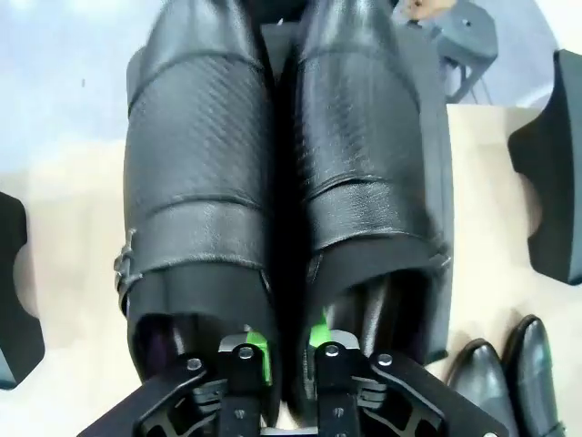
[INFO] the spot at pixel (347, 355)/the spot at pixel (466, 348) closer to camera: The spot at pixel (347, 355).
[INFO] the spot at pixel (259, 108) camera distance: 5.0 in.
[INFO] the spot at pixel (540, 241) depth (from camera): 11.8 in.
